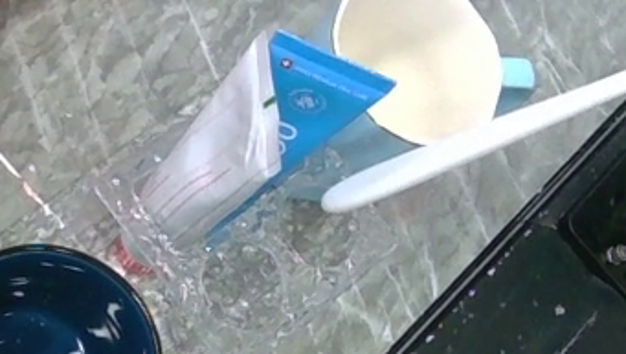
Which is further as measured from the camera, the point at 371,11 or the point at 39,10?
the point at 39,10

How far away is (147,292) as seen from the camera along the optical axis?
1.261 feet

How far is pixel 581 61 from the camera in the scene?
0.584 metres

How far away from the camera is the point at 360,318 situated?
43.8 cm

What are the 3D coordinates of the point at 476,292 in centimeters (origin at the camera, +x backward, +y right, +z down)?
(-47.6, 9.0, 6.7)

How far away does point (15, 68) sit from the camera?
1.315ft

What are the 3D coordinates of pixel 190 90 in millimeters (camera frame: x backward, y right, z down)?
(-443, -68, -47)

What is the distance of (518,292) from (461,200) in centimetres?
6.2

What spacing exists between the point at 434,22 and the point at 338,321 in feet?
0.510

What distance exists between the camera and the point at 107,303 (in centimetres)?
30.1

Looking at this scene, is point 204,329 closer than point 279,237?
Yes

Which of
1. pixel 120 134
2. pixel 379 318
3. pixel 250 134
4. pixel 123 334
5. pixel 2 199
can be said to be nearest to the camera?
pixel 250 134

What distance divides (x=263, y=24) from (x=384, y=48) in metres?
0.092

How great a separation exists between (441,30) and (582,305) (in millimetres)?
204

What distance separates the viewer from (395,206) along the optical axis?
0.474 m

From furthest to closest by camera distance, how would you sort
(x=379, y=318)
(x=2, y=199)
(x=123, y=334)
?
1. (x=379, y=318)
2. (x=2, y=199)
3. (x=123, y=334)

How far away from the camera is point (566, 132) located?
0.555 m

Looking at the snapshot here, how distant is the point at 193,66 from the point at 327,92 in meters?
0.172

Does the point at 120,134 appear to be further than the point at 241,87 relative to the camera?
Yes

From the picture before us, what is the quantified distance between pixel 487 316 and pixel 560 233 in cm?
7.8

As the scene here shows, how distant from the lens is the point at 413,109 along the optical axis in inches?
16.54

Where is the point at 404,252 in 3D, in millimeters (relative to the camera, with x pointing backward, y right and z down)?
(-466, 49, 43)

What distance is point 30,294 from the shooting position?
0.315 metres
